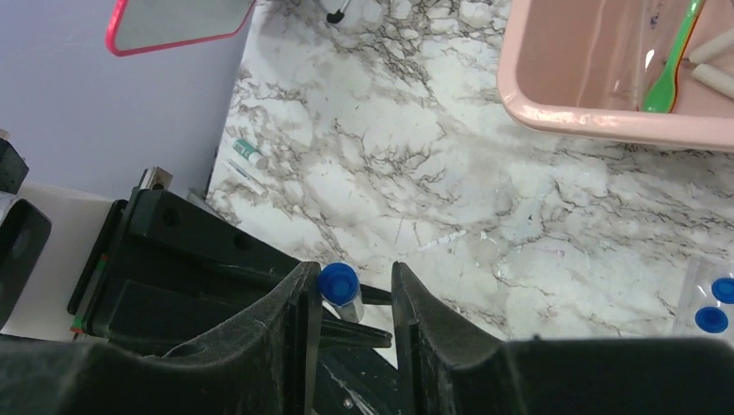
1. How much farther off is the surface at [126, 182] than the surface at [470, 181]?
~10.5in
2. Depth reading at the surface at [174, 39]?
~16.9in
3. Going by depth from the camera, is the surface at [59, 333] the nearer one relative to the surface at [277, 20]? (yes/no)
yes
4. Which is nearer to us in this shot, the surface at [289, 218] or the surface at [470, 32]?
the surface at [470, 32]
